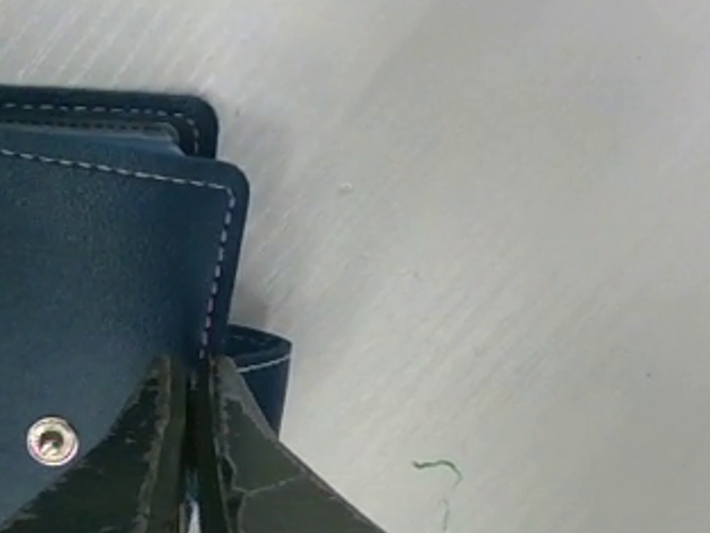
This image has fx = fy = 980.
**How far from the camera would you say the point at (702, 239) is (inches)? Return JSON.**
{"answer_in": 7.9}

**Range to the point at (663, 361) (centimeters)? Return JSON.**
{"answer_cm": 20.8}

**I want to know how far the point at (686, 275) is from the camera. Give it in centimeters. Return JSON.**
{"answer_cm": 20.2}

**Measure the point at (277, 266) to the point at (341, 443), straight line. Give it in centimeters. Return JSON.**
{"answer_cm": 4.0}

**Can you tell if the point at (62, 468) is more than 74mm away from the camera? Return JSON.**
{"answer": true}

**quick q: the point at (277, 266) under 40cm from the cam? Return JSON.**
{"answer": true}

